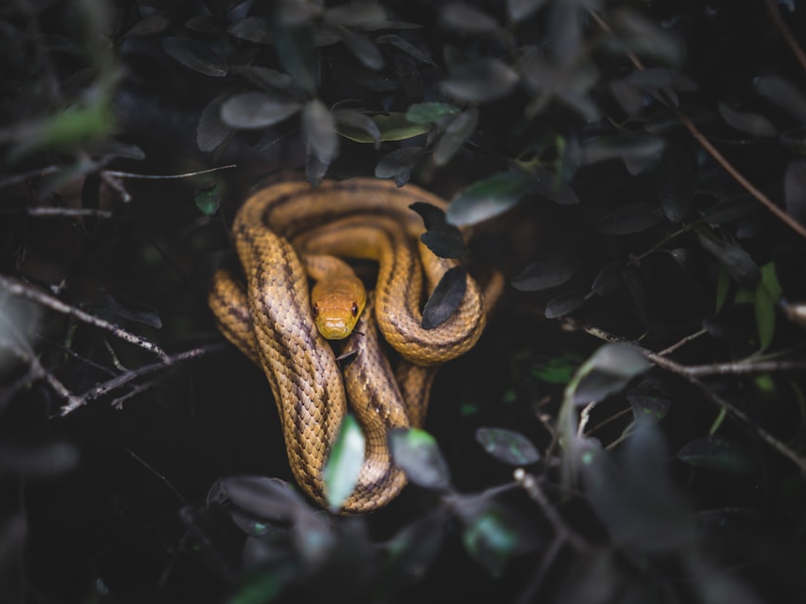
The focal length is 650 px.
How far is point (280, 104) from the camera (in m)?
0.45
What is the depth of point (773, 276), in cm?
45.5
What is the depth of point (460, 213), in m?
0.42
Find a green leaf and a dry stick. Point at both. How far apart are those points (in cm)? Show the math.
Green leaf: at (343, 463), depth: about 38.0 cm
Dry stick: at (37, 296), depth: about 40.9 cm
Gap across the image: about 21.6 cm
Depth gap = 40.9 - 38.0 = 2.9 cm
Distance = sqrt(gap across the image^2 + depth gap^2) = sqrt(21.6^2 + 2.9^2) = 21.8 cm
